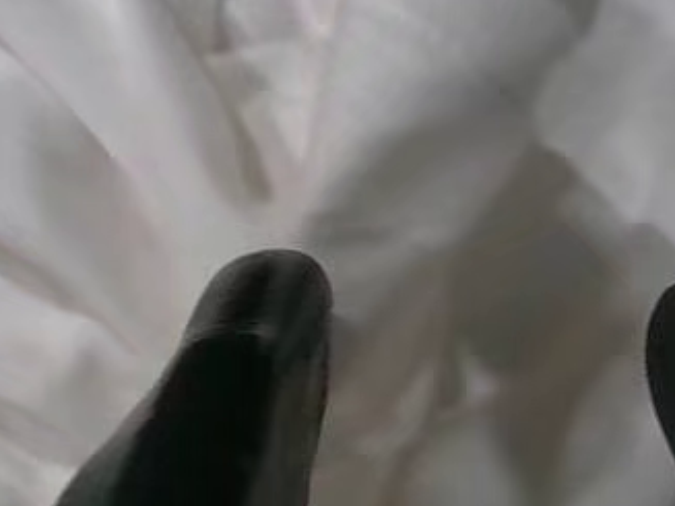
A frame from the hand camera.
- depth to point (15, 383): 6.2 inches
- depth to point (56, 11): 6.2 inches
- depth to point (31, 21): 6.2 inches
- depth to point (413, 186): 5.0 inches
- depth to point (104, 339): 5.9 inches
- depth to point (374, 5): 5.2 inches
